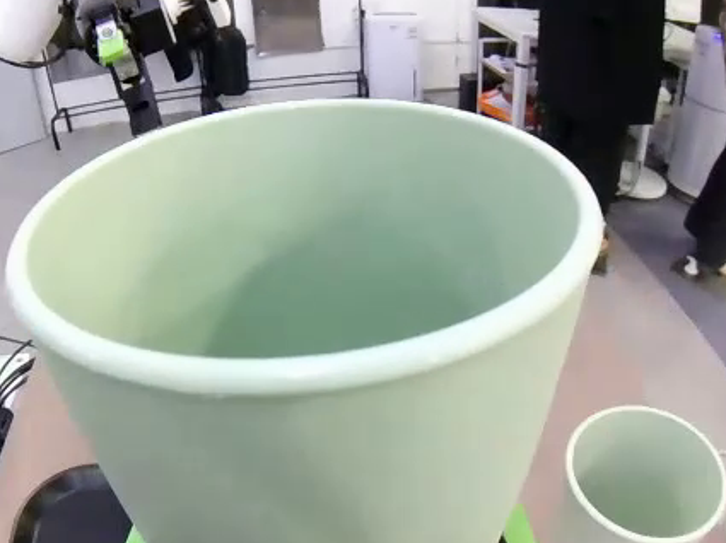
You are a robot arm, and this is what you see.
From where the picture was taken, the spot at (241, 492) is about 0.07 metres away.
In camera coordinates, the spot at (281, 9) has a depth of 3.65 metres.
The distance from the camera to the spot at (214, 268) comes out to 0.12 metres.
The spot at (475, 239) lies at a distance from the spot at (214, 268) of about 0.05 metres.
